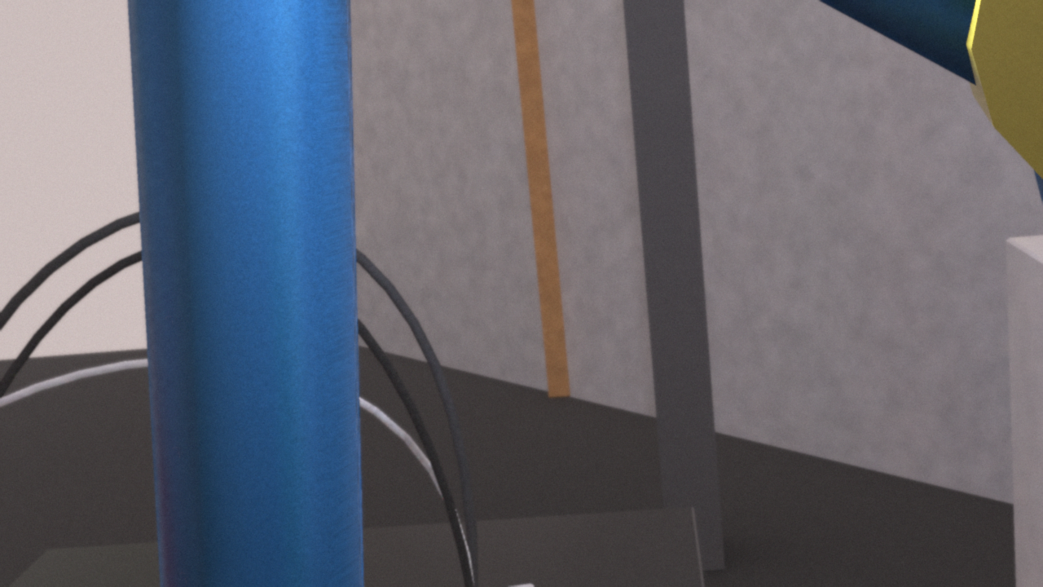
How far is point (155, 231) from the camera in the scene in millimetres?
526

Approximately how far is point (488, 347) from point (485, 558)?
3.290 meters

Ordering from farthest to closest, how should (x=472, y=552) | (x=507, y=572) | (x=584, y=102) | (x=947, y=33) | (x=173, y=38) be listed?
(x=584, y=102), (x=507, y=572), (x=472, y=552), (x=173, y=38), (x=947, y=33)

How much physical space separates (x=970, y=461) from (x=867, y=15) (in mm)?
2760

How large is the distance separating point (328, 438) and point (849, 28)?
2.724 metres

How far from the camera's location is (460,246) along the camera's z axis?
442.7 centimetres

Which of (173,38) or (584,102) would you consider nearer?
(173,38)

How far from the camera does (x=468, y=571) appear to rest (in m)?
0.910

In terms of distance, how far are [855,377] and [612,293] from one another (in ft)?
2.746

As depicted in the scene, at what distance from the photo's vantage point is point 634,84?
2.603 meters

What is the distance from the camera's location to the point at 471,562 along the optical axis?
0.929 meters

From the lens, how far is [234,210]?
20.12 inches

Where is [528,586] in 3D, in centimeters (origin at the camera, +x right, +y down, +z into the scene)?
(0.5, 19.6, 94.8)

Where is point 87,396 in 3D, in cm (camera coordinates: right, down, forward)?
(-143.5, 34.1, 469.7)

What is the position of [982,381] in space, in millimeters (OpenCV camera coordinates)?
(968, 186, 2984)

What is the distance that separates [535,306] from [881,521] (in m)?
1.476

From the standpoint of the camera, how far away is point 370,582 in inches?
43.34

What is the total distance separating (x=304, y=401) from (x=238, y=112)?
11.1 centimetres

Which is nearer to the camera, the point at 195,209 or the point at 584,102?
the point at 195,209

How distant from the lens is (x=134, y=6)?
51.6 centimetres

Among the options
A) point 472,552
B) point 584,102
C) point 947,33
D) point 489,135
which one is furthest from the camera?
point 489,135

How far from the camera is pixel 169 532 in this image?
55.3 cm
